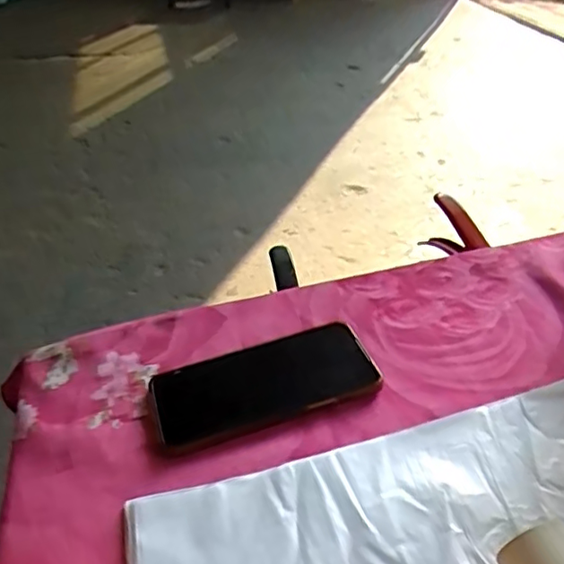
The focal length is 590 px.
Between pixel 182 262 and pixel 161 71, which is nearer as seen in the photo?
pixel 182 262

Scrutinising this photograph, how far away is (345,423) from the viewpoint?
1.323ft

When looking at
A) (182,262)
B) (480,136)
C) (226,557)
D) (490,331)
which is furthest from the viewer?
(480,136)

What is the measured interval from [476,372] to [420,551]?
0.150 m

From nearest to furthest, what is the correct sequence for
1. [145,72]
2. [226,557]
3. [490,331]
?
[226,557], [490,331], [145,72]

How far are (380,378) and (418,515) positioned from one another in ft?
0.341

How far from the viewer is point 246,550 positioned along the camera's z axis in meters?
0.332

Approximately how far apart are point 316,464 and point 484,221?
4.388ft

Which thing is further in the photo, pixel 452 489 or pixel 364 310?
pixel 364 310

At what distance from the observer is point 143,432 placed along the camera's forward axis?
0.409 metres

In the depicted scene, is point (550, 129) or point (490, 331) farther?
point (550, 129)

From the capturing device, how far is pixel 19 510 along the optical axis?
0.378m

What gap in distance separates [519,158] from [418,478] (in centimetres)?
165.6

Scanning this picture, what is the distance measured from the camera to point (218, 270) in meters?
1.570

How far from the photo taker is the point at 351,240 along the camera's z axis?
1.569 m

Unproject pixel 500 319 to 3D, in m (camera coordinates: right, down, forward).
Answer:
(0.176, 0.030, 0.472)

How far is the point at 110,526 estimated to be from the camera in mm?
360

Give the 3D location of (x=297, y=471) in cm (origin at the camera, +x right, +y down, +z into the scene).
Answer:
(1.0, 12.0, 37.1)

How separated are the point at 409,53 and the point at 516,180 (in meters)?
0.783

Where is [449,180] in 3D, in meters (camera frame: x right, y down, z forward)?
(0.490, -0.296, 1.710)

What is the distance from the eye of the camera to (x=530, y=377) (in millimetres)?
422

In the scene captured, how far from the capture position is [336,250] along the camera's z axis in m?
1.571

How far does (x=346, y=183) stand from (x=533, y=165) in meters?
0.573
